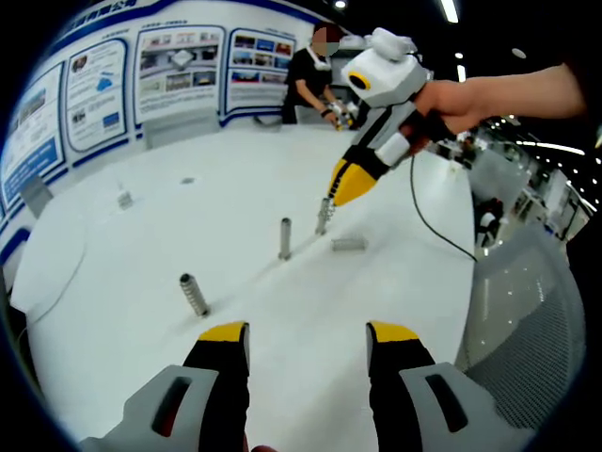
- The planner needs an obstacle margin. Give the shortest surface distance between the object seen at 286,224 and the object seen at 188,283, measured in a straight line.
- roughly 0.11 metres
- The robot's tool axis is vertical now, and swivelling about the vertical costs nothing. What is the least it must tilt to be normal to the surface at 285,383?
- roughly 0 degrees
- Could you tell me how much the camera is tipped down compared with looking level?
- roughly 36 degrees
